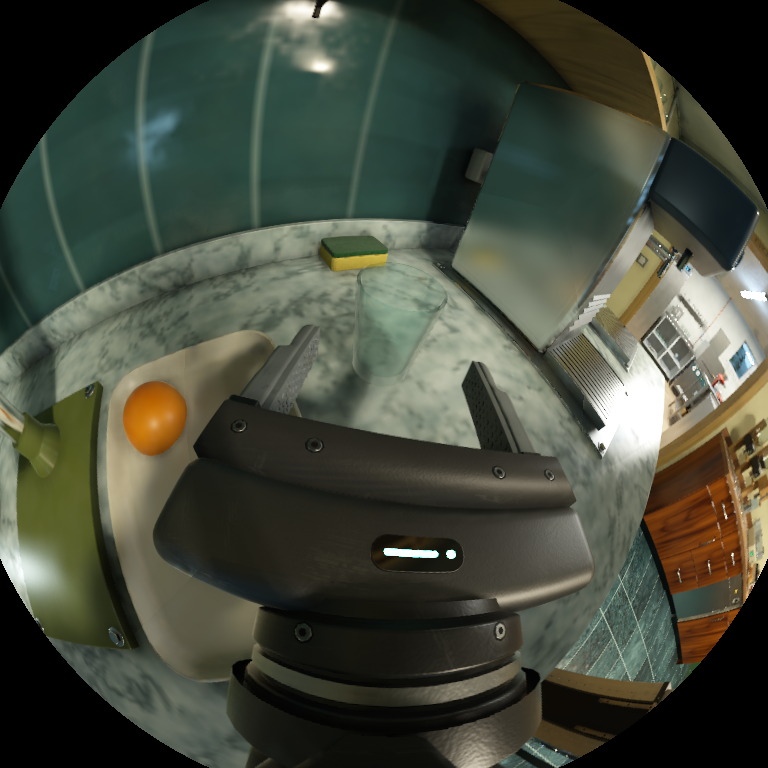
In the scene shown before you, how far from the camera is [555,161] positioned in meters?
0.175

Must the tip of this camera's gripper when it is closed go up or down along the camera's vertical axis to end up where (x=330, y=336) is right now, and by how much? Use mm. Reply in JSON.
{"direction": "up", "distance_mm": 35}

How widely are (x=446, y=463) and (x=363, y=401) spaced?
170 mm

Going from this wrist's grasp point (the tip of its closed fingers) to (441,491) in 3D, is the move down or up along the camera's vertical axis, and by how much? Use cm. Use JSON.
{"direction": "down", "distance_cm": 4.2}

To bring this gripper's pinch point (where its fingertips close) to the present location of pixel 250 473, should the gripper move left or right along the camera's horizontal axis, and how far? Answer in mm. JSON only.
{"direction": "left", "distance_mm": 37}

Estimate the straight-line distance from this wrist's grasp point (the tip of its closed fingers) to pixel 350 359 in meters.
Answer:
0.112

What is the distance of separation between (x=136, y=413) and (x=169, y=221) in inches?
10.29

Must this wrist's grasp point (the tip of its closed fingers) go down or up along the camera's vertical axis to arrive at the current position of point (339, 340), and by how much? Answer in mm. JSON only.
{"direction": "up", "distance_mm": 30}

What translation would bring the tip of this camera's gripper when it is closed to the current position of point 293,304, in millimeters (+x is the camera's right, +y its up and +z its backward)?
(-118, 82, -138)

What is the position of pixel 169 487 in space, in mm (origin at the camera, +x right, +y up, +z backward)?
(-170, -82, -139)

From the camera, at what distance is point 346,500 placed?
49 mm

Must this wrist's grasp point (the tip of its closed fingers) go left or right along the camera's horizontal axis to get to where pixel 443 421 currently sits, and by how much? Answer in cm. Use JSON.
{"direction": "right", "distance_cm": 4.9}

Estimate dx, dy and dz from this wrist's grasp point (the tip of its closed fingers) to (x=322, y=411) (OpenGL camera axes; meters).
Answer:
(-0.060, -0.040, -0.063)

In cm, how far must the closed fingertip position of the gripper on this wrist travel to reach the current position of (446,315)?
21.5

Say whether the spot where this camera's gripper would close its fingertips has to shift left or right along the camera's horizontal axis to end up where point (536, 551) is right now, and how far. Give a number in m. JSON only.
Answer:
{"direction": "right", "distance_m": 0.029}

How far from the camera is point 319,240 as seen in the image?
13.81 inches

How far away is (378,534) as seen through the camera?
0.044 m

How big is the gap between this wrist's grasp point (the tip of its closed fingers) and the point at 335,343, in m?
0.130

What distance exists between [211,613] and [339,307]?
0.334m

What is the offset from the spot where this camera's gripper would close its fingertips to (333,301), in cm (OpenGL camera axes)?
(-7.1, 8.8, -15.4)
